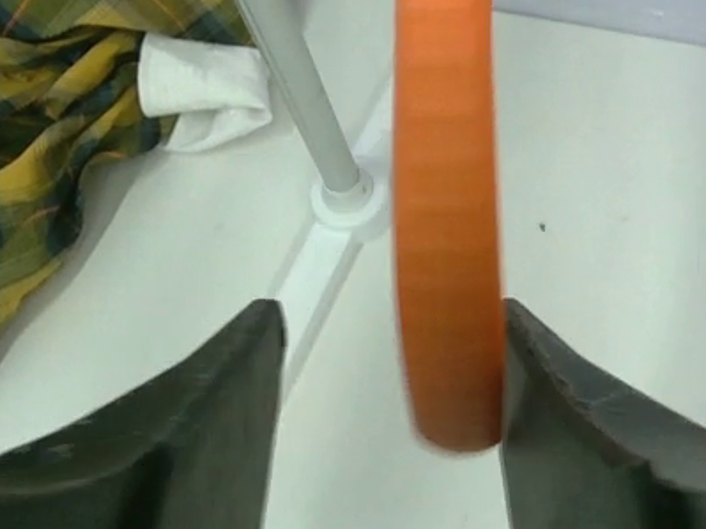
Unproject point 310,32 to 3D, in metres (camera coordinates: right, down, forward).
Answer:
(-0.034, -0.190, 0.619)

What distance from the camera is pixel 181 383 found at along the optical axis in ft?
0.34

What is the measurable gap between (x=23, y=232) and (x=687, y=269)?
447mm

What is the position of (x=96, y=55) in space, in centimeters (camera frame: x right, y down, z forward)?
(-18.5, -15.2, 55.5)

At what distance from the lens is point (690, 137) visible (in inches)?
20.40

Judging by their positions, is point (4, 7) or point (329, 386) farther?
point (4, 7)

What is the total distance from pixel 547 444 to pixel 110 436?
0.06 metres

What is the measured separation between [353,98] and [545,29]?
15.9 cm

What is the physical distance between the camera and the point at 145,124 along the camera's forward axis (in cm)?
57.7

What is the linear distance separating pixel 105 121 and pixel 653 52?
40.7 cm

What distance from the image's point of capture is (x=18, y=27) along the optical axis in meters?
0.54

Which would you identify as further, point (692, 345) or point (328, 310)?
point (328, 310)

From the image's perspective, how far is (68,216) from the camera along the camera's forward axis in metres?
0.55

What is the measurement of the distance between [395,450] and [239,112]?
0.878 feet

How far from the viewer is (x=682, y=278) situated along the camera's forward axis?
48.1 cm

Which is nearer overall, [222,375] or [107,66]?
[222,375]

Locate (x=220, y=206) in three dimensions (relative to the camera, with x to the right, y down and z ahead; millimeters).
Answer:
(-97, -44, 569)

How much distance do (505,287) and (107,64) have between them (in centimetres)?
32.9

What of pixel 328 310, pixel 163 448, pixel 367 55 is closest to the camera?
pixel 163 448

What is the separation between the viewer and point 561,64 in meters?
0.56

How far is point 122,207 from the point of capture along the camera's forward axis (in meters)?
0.59

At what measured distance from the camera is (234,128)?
22.42 inches

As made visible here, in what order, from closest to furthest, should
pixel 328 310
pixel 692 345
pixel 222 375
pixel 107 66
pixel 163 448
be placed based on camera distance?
pixel 163 448, pixel 222 375, pixel 692 345, pixel 328 310, pixel 107 66
